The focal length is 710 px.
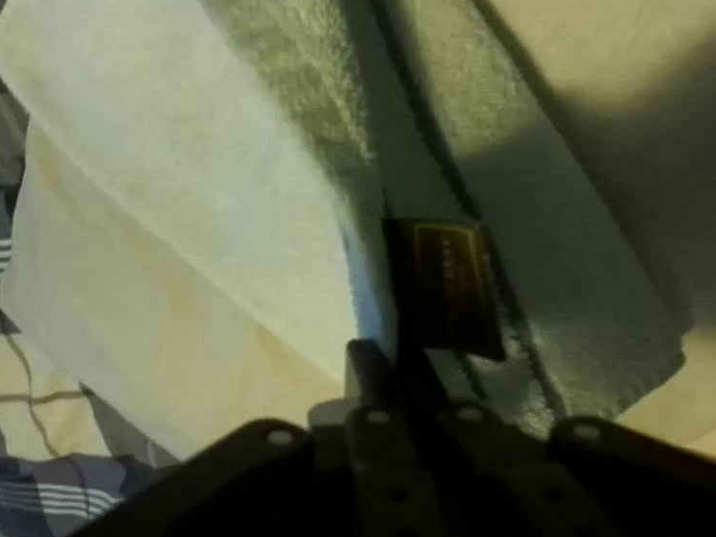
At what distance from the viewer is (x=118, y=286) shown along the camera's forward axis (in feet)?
1.487

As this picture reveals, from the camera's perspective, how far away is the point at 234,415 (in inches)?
18.07

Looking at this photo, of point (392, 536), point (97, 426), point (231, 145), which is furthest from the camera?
point (97, 426)

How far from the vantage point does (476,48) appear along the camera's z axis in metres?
0.247

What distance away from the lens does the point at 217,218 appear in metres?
0.366

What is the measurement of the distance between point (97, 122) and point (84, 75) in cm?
2.6

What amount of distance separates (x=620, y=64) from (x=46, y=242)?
38.2 cm

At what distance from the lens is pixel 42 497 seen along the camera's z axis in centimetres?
76.2

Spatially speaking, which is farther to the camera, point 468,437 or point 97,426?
point 97,426

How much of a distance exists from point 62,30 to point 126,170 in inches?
3.25

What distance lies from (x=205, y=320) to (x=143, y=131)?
0.123 m

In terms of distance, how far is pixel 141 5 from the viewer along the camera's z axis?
1.093ft

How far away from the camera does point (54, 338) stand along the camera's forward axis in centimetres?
54.4

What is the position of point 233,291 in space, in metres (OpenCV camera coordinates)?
(-0.070, 0.013, 0.388)

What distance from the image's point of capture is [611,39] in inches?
9.81

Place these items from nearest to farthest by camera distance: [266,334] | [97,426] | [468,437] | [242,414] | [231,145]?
[468,437] < [231,145] < [266,334] < [242,414] < [97,426]

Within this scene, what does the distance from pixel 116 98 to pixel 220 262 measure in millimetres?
103

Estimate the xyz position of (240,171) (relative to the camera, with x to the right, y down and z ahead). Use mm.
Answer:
(-58, -47, 342)

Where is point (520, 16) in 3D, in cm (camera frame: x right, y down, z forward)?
(5.4, -8.5, 25.4)

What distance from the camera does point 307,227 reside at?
0.336 m

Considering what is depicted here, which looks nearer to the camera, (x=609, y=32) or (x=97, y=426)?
(x=609, y=32)

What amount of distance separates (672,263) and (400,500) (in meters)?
0.216

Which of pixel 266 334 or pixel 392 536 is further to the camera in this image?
pixel 266 334
